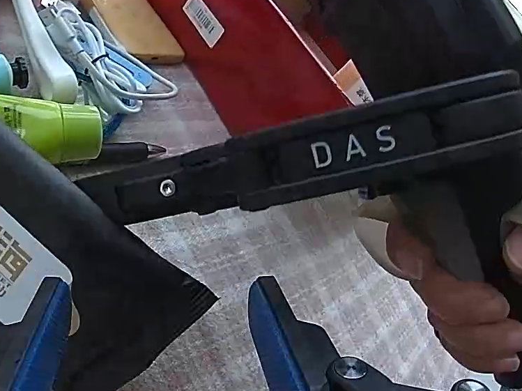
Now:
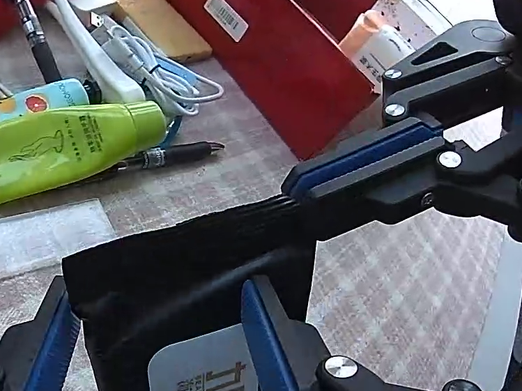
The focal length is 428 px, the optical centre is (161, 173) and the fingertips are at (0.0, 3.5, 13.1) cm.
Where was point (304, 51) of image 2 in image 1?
[290, 71]
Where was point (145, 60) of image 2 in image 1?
[91, 47]
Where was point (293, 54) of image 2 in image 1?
[277, 73]
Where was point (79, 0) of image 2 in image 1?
out of view
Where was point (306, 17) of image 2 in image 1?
[295, 33]
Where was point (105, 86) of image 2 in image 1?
[38, 67]
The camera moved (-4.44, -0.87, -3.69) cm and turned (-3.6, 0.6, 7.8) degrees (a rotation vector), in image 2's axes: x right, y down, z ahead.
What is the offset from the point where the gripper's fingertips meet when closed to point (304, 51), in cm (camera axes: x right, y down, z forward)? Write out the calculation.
Match in image 1: (290, 71)
Lens distortion: too large to triangulate
Estimated depth ≈ 30.4 cm
Right of the camera ≈ 10.9 cm
Down from the camera ≈ -9.3 cm
From the fingertips = (right, down, depth) - fingertips = (10.9, -9.3, 30.4) - (0.0, 3.5, 13.1) = (10.9, -12.8, 17.3) cm
Would closing now pinch that exact spot? no
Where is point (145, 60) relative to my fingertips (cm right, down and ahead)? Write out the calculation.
Match in image 1: (91, 47)
Lens distortion: small
Without the rotation = (91, 47) rotated by (3.6, -0.6, -7.8) degrees = (66, 28)
Parallax in x = 66 - 145 = -79 px
Pixels from centre = 66 - 161 = -95 px
Depth = (focal length * move right - pixels from centre * move ahead) / parallax = (428 * (-4.44) - (-95) * (-3.69)) / (-79) = (-1900.32 - 350.55) / (-79) = -2250.87 / (-79) = 28.5 cm
Right of the camera ≈ -1.1 cm
Down from the camera ≈ -7.8 cm
From the fingertips = (right, down, depth) - fingertips = (-1.1, -7.8, 28.5) - (0.0, 3.5, 13.1) = (-1.1, -11.3, 15.4) cm
Would closing now pinch that exact spot? no
